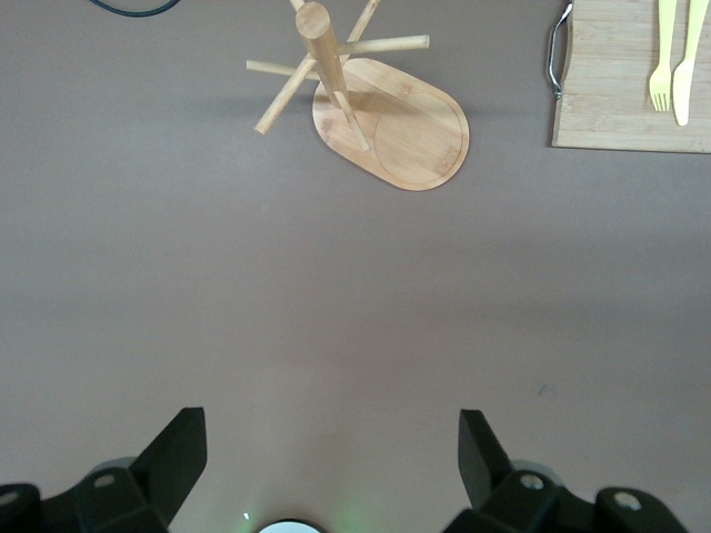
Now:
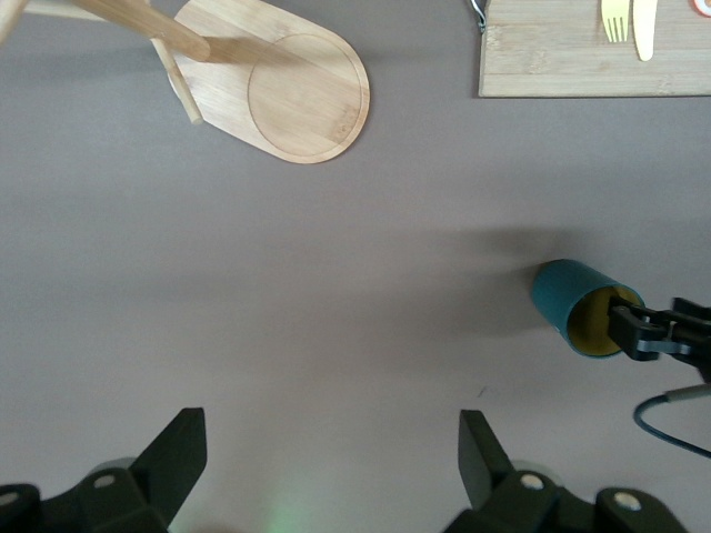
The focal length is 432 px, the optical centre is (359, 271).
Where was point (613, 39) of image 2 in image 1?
[658, 109]
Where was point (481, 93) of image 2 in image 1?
[555, 144]
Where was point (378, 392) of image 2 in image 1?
[453, 386]
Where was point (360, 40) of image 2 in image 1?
[463, 99]
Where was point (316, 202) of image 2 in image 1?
[417, 222]
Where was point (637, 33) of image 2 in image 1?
[675, 105]
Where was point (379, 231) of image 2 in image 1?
[466, 248]
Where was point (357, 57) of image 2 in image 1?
[461, 111]
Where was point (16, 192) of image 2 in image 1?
[173, 202]
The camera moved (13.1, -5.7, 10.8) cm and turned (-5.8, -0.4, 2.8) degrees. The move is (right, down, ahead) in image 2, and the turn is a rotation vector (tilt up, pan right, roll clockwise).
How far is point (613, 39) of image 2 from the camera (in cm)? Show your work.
In image 1: (658, 109)
Lens distortion: small
Without the rotation = (658, 109) rotated by (5.8, 0.4, -2.8) degrees = (667, 40)
Disparity in x = 667 - 613 = 54 px
Pixels from centre = 667 - 359 = 308 px
Depth = (focal length × move right - pixels from centre × move ahead) / disparity = (432 × 13.1 - 308 × 10.8) / 54 = (5659.2 - 3326.4) / 54 = 2332.8 / 54 = 43.2 cm
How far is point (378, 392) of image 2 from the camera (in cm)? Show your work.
In image 1: (453, 386)
Lens distortion: small
Without the rotation = (453, 386) rotated by (5.8, 0.4, -2.8) degrees = (459, 336)
Disparity in x = 459 - 378 = 81 px
Pixels from centre = 459 - 359 = 100 px
Depth = (focal length × move right - pixels from centre × move ahead) / disparity = (432 × 13.1 - 100 × 10.8) / 81 = (5659.2 - 1080) / 81 = 4579.2 / 81 = 56.5 cm
